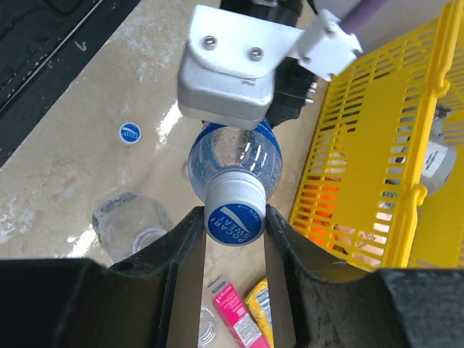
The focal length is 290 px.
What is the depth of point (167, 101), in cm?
42.2
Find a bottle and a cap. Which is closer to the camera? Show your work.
Bottle: pixel (234, 162), depth: about 15.4 cm
Cap: pixel (235, 195), depth: about 12.8 cm
Compare the depths: 12.8 < 15.4
Closer: cap
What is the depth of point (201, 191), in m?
0.164
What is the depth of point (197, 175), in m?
0.166
